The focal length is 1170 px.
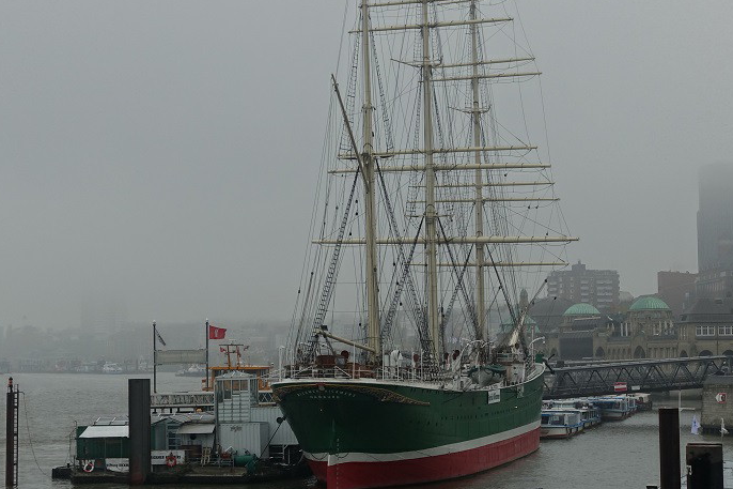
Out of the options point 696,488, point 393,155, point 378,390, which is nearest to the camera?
point 696,488

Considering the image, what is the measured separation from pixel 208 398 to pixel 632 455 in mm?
26376

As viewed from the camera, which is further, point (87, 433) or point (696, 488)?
point (87, 433)

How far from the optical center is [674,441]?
31.8 m

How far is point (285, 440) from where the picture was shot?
2424 inches

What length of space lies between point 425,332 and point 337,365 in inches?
799

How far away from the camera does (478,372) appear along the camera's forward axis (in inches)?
2658

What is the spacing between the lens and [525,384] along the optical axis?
76.1 m

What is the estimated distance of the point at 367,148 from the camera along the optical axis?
6094 cm

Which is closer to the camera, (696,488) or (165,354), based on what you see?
(696,488)

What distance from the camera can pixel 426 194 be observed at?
76280mm

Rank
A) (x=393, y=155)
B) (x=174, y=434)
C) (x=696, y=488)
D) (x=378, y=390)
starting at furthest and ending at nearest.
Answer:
(x=393, y=155) → (x=174, y=434) → (x=378, y=390) → (x=696, y=488)

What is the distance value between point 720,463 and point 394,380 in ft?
121

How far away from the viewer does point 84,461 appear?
198 feet

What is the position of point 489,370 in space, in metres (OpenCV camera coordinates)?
(7.30, 7.49, 70.12)

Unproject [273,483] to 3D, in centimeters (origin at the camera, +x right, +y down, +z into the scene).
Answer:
(-461, 1172, 5766)

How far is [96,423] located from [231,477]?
560 inches

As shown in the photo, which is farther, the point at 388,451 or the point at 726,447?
the point at 726,447

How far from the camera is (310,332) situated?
65993 mm

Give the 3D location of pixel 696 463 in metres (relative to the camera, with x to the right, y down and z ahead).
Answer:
(5.15, 3.43, 18.70)

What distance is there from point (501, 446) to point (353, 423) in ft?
62.5

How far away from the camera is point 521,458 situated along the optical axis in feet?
245

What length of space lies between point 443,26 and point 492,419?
85.5 feet
